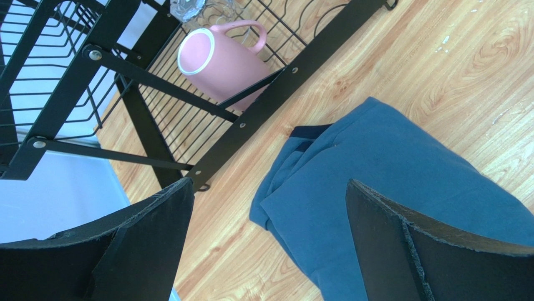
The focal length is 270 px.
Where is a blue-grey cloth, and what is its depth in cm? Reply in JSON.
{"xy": [373, 149], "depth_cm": 28.5}
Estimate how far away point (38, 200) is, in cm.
48.2
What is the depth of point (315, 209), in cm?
31.2
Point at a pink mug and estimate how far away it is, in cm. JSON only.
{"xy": [221, 66], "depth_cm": 31.2}
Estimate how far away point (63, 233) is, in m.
0.075
